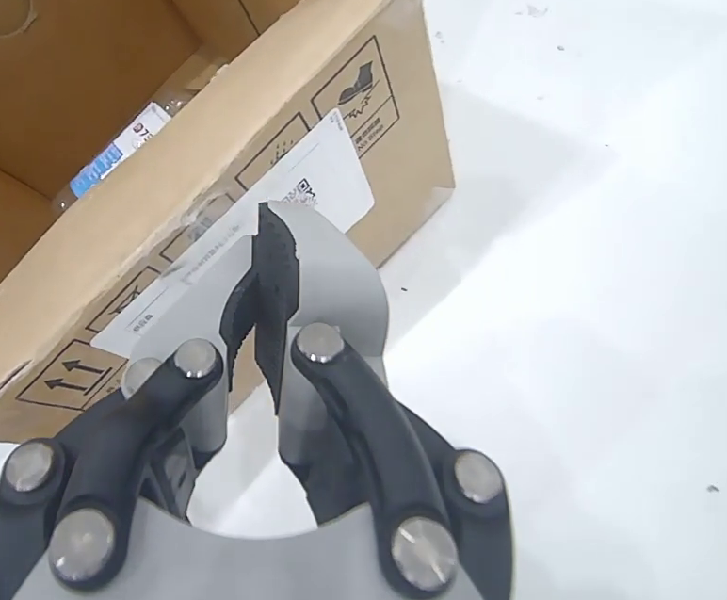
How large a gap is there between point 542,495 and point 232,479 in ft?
0.546

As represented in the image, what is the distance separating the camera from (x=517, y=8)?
0.317 m

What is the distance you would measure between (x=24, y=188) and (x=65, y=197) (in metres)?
0.038

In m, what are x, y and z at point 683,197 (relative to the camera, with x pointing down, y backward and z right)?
(-0.054, -0.259, 0.166)

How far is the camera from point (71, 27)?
0.988 feet

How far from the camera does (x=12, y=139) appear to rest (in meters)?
0.323

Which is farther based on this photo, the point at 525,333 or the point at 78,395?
the point at 525,333

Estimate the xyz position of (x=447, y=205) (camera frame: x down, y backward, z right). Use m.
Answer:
(-0.058, -0.289, 0.050)

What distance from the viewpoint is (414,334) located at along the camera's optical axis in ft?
0.898

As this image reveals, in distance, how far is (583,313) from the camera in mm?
257

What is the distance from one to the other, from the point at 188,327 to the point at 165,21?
0.392m

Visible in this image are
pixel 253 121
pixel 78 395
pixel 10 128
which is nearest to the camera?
pixel 253 121

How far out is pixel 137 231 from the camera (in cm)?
14.7

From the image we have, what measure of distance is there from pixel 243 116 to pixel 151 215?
1.96 inches

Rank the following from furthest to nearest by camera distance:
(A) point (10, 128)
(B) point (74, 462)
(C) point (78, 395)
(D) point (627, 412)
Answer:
(A) point (10, 128), (D) point (627, 412), (C) point (78, 395), (B) point (74, 462)

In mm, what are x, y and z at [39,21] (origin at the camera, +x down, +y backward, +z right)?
(-217, -282, -251)

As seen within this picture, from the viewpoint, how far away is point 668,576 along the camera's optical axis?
22.0cm

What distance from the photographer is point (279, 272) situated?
0.100 metres

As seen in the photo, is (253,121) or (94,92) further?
(94,92)

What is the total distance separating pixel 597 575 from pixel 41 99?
1.580 ft

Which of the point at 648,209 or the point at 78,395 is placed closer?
the point at 78,395

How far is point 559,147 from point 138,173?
241 mm

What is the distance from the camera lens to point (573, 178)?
0.276m
